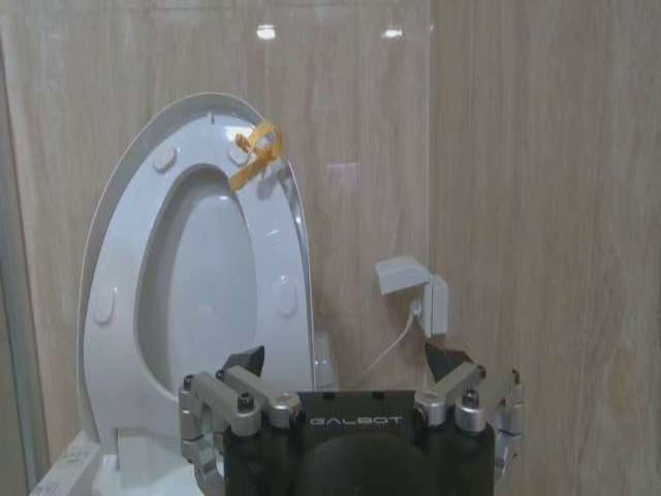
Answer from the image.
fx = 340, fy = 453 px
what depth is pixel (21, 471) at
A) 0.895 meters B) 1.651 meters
A
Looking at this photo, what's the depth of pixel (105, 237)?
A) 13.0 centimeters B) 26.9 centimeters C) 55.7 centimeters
C
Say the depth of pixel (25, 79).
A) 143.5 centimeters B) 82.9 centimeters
B
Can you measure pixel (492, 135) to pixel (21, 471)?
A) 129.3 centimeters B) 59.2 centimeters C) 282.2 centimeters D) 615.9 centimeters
A
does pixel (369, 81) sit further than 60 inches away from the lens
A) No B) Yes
A
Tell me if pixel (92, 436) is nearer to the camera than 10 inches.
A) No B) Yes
A
